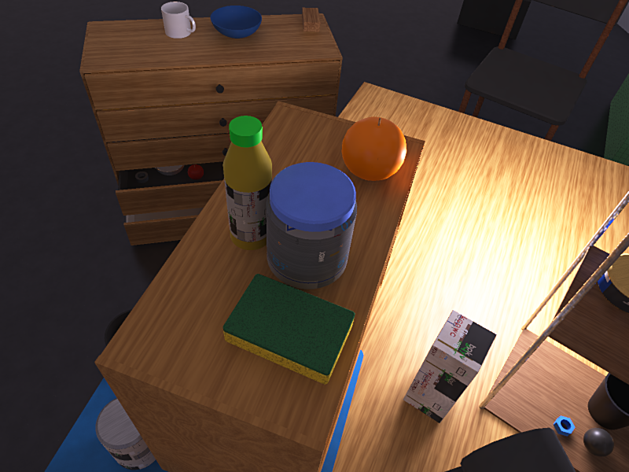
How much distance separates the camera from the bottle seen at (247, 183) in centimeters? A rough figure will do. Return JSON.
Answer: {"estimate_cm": 47}
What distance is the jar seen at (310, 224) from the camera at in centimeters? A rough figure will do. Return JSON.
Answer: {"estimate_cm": 45}
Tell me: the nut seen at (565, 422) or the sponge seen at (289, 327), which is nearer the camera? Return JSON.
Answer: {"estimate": "sponge"}
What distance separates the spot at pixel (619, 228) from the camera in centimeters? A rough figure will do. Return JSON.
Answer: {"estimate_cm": 113}
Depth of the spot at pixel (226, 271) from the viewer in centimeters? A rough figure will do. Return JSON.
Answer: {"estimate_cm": 53}
